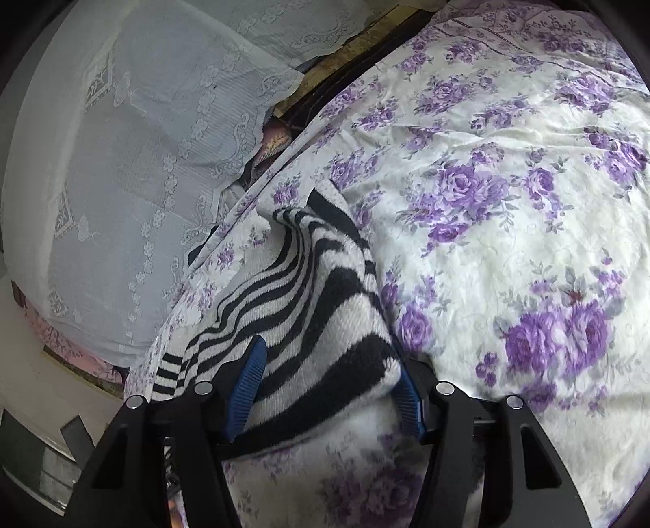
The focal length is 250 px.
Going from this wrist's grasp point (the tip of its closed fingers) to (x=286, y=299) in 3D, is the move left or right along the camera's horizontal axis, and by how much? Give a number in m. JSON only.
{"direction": "left", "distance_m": 0.030}

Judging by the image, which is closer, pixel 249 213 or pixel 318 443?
pixel 318 443

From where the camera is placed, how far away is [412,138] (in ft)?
0.60

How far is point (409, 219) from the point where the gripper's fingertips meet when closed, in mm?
86

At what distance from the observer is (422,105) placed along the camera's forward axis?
0.676ft

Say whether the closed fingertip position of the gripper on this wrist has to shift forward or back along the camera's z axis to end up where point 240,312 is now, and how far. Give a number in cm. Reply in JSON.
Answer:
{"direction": "forward", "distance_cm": 7.8}

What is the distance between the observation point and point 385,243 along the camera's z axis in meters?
0.15

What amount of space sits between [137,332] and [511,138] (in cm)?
113.9

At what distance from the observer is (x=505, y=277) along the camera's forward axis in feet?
0.27

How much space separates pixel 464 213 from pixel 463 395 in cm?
8.9

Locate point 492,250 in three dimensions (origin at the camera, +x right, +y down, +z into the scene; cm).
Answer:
(7.2, -1.1, 9.1)

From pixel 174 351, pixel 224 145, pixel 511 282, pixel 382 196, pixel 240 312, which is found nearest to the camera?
pixel 511 282

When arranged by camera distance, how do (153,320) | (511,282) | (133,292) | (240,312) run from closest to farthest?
(511,282) → (240,312) → (133,292) → (153,320)

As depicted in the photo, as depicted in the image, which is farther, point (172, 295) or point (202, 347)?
point (172, 295)

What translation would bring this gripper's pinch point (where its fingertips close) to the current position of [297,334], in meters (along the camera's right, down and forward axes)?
(-0.017, -0.004, 0.008)

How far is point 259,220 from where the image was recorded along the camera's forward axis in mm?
343

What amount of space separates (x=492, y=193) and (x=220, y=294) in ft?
1.20

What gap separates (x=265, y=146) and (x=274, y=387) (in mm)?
508

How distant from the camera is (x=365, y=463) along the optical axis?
0.08 meters

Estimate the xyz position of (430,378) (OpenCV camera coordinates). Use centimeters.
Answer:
(3.8, 3.7, 8.1)

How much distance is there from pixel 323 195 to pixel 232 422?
172 millimetres

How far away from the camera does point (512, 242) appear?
0.279ft

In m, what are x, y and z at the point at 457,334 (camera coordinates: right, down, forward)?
(0.050, 0.022, 0.085)

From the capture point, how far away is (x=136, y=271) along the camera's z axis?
24.76 inches

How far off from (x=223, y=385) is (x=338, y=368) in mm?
46

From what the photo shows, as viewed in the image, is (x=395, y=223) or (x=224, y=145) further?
(x=224, y=145)

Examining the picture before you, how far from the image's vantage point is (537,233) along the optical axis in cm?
7.6
